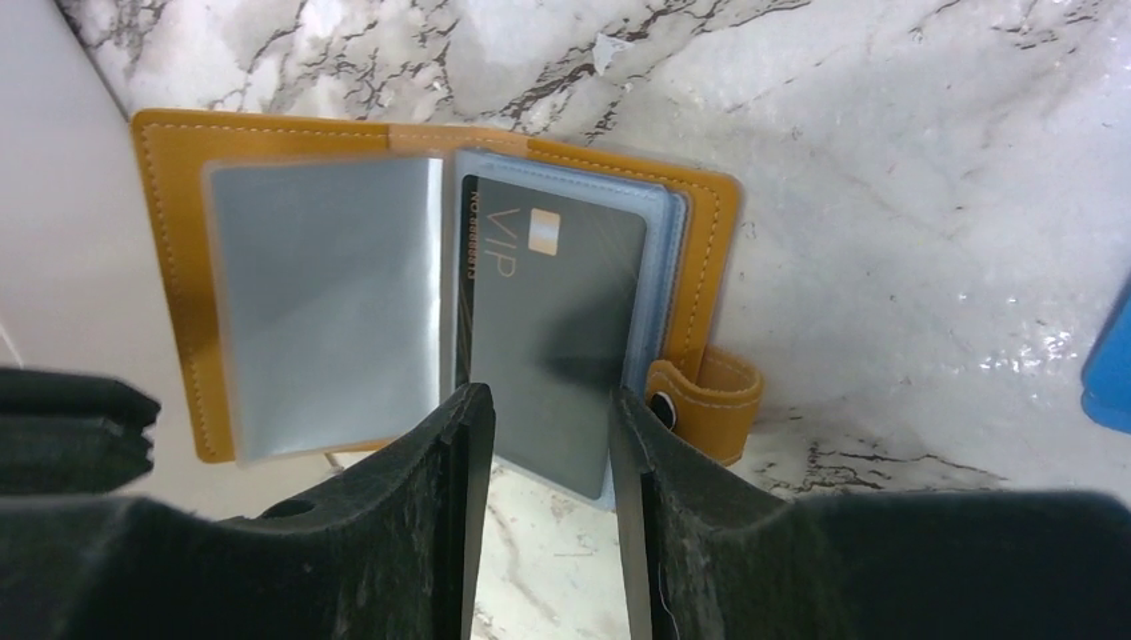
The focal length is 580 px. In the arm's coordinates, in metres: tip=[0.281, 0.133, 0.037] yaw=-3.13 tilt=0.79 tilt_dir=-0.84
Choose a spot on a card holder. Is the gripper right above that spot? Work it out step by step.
Card holder: pixel (700, 379)
Going straight down, the gripper lands at: (572, 382)
Error right in the picture: about 0.033 m
Error up in the picture: about 0.005 m
Picture right, in the arm's axes = (cos(yaw), sin(yaw)) = (cos(-3.13), sin(-3.13)) = (-1.000, -0.012)
Picture up, in the arm's axes = (-sin(yaw), cos(yaw)) = (0.012, -1.000)
Move = error right * picture right + error up * picture up = 0.033 * (-1.000, -0.012) + 0.005 * (0.012, -1.000) = (-0.033, -0.005) m
New position = tip + move = (0.281, 0.133) + (-0.033, -0.005) = (0.248, 0.128) m
Length of the move = sqrt((-0.033)^2 + (-0.005)^2) = 0.033 m
Lined up (within 0.02 m)? 0.033 >= 0.02, so no
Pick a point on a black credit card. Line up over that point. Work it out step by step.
Black credit card: pixel (551, 247)
Going straight down, the gripper lands at: (572, 382)
Error right in the picture: about -0.005 m
Error up in the picture: about 0.037 m
Picture right, in the arm's axes = (cos(yaw), sin(yaw)) = (cos(-3.13), sin(-3.13)) = (-1.000, -0.012)
Picture up, in the arm's axes = (-sin(yaw), cos(yaw)) = (0.012, -1.000)
Move = error right * picture right + error up * picture up = -0.005 * (-1.000, -0.012) + 0.037 * (0.012, -1.000) = (0.005, -0.037) m
New position = tip + move = (0.281, 0.133) + (0.005, -0.037) = (0.286, 0.096) m
Length of the move = sqrt(0.005^2 + (-0.037)^2) = 0.037 m
Lined up before moving (within 0.02 m)? 0.037 >= 0.02, so no
